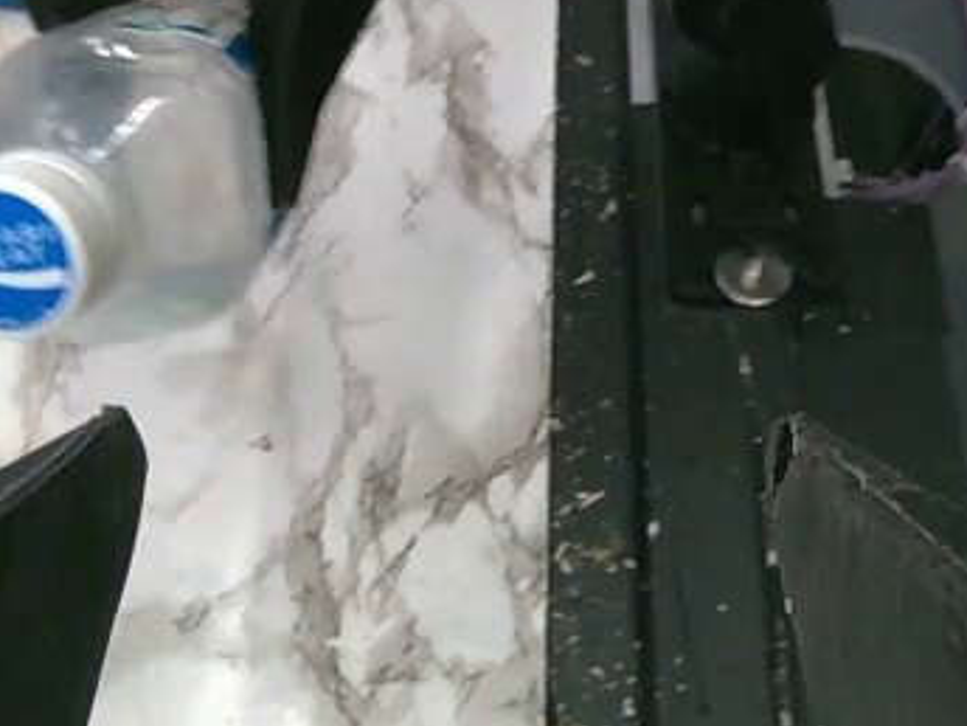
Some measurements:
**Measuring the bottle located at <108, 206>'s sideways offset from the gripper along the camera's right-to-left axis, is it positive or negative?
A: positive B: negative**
A

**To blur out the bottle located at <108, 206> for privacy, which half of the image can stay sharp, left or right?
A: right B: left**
A

